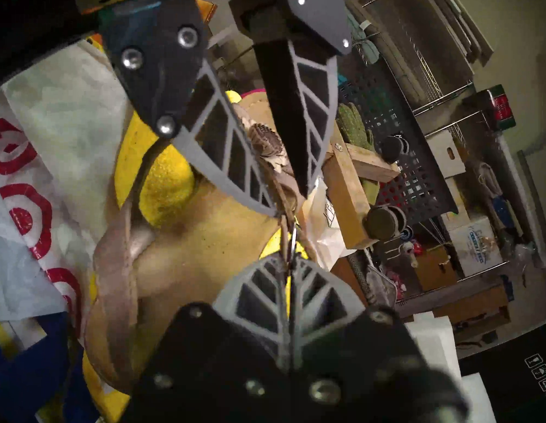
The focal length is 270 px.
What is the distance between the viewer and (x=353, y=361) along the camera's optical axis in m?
0.053

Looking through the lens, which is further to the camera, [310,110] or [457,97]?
[457,97]

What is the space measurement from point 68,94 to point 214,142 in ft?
0.399

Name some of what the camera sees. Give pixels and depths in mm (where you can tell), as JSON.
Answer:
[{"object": "yellow cloth", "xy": [164, 172], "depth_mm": 182}, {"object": "buckle", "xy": [292, 236], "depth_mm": 127}, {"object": "shoe", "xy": [206, 243]}]

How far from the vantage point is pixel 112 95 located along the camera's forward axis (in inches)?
6.68

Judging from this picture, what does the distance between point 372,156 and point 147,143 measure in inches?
16.02

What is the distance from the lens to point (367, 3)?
2.019 metres

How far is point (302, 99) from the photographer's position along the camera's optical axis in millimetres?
109

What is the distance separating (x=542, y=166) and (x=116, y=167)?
289.9 centimetres

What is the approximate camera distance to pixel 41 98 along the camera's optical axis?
0.126 m

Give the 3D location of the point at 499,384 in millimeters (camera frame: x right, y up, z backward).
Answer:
(889, -714, -840)

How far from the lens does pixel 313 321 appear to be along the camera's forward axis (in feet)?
0.256

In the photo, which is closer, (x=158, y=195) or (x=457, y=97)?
(x=158, y=195)

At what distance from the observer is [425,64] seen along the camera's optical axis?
6.046 feet

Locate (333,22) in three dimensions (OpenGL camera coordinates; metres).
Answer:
(0.024, 0.077, -0.096)

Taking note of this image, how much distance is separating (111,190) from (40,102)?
65 millimetres

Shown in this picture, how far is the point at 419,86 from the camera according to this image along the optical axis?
1.890 m

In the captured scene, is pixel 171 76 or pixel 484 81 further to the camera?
pixel 484 81
